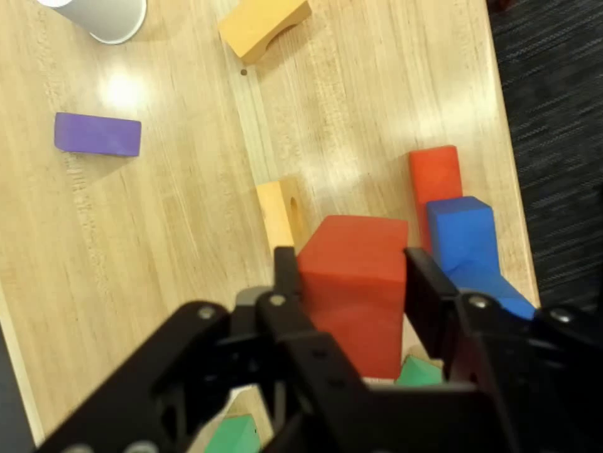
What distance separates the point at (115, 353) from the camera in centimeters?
The depth is 52.6 centimetres.
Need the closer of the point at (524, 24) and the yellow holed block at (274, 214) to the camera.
The yellow holed block at (274, 214).
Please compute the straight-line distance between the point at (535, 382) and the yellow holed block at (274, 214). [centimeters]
30.5 centimetres
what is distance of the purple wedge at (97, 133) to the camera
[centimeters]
Depth: 44.9 centimetres.
